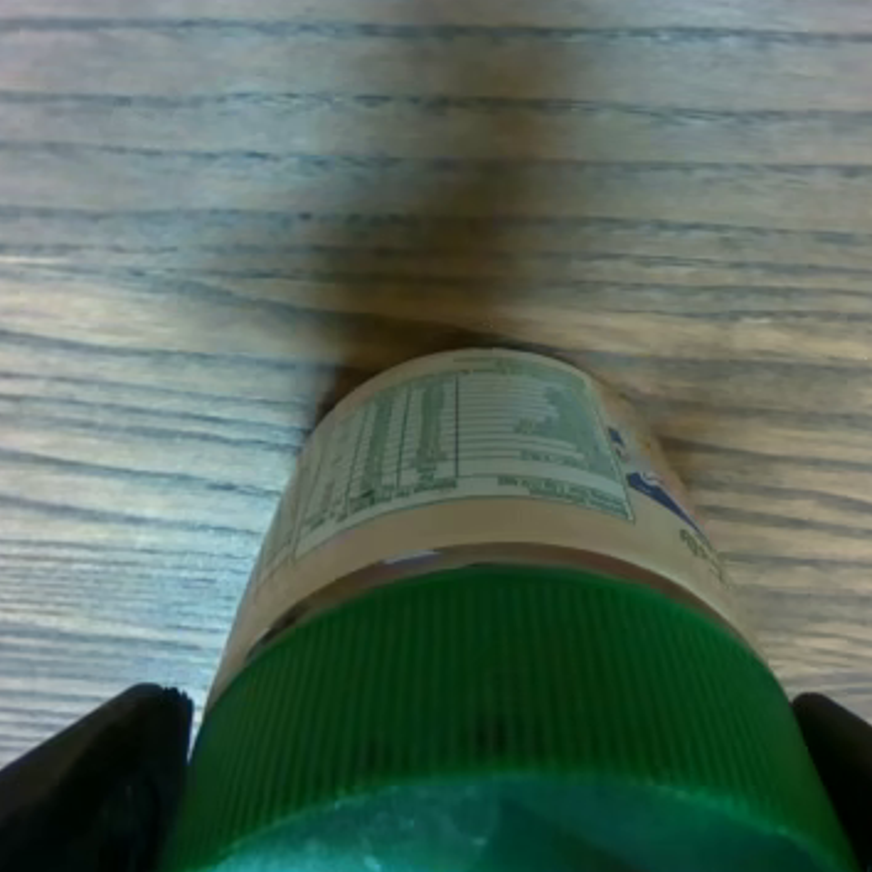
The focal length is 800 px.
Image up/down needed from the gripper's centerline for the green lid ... Up.
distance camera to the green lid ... 6.6 centimeters.
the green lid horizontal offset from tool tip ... Right 0.2 centimeters.
